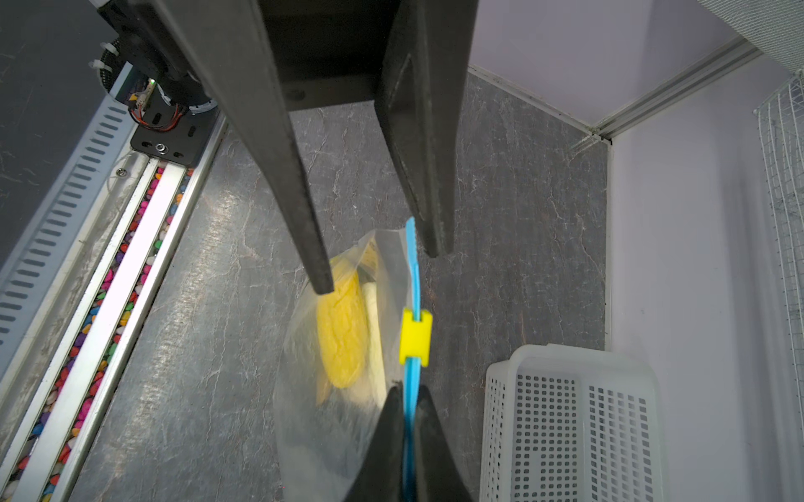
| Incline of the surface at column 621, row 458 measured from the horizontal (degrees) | 77 |
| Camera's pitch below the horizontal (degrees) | 70 |
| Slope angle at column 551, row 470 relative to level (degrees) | 3 |
